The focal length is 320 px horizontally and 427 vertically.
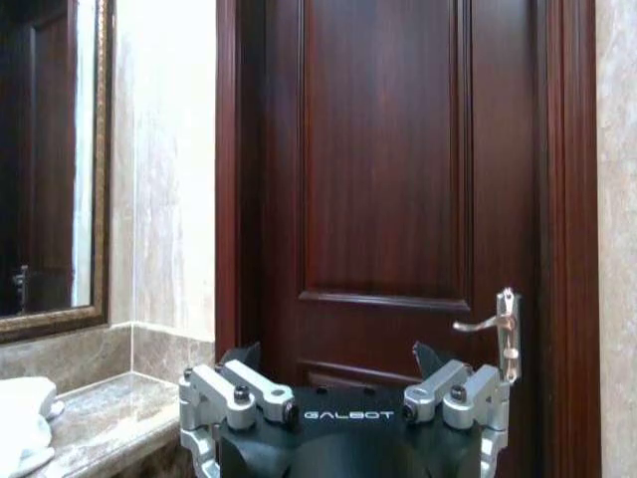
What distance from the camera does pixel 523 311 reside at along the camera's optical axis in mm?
629

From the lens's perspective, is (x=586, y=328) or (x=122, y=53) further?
(x=122, y=53)

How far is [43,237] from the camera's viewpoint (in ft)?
4.687

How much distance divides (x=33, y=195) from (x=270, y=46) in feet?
4.367

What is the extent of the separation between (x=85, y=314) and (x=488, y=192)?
104.5 cm

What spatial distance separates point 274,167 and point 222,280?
10.61 inches

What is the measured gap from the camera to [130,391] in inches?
34.41

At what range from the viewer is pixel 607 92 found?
501 millimetres

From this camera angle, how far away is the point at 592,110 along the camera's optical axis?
19.70 inches

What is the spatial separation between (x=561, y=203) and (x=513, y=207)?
0.389 ft

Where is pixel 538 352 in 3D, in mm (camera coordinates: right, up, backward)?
(405, -150, -595)

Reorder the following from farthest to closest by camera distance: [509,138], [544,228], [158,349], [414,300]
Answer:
[158,349] → [414,300] → [509,138] → [544,228]

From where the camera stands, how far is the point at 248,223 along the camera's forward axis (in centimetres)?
85.8

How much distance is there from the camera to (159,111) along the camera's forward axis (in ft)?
3.376

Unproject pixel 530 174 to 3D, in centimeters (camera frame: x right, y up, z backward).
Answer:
(40.5, 10.1, -62.1)

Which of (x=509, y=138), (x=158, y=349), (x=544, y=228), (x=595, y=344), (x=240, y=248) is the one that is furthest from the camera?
(x=158, y=349)

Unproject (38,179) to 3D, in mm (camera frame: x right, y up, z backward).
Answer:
(-1287, 220, -1459)

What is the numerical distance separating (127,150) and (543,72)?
111.4 centimetres

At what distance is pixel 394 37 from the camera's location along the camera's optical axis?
0.755 metres

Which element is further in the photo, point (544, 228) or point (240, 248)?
point (240, 248)

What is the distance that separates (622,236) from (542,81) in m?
0.228

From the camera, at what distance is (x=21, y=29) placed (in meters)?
1.485

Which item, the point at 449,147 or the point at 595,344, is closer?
the point at 595,344
